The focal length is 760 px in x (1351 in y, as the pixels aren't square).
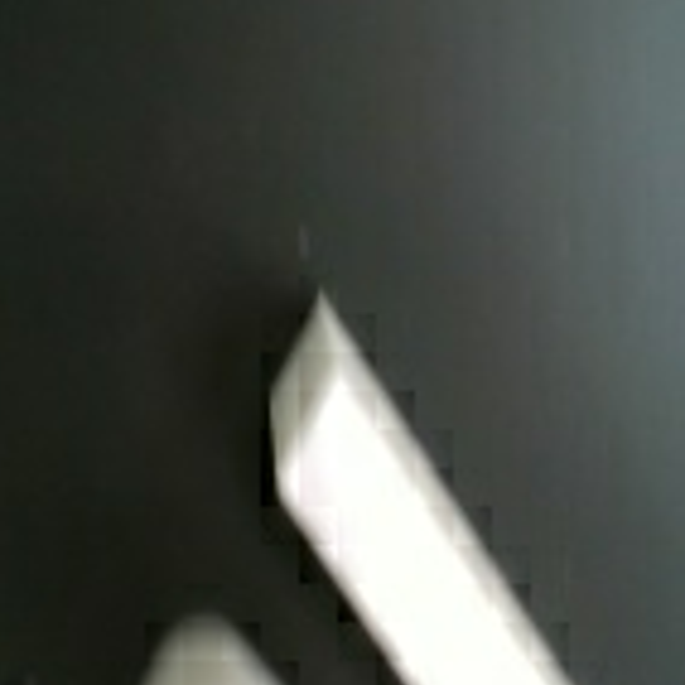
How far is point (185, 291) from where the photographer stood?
7.51 inches

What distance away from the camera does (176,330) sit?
0.192 metres

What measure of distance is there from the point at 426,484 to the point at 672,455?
0.075 meters

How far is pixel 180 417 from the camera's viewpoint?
0.197 meters

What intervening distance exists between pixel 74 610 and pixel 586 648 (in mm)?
145

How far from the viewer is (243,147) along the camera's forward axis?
0.187 metres

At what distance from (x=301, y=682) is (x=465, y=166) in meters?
0.093

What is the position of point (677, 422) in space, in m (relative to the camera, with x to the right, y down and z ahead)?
(0.092, 0.012, 0.216)

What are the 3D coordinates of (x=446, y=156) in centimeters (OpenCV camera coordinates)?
(2.6, -2.6, 19.4)

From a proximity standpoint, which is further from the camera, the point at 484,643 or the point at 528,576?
the point at 528,576

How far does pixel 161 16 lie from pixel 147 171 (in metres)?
0.021

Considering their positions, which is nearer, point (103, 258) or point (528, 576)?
point (103, 258)

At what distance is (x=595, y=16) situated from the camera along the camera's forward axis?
19.3 cm

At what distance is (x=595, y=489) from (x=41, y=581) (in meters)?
0.152

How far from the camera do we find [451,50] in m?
0.189

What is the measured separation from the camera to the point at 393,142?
191 millimetres

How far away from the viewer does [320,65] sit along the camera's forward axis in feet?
0.609

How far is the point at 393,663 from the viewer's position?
0.716ft

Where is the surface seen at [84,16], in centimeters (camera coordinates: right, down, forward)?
(-6.0, -4.3, 17.6)

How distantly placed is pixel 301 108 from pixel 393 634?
0.075m

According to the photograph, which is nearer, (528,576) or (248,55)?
(248,55)
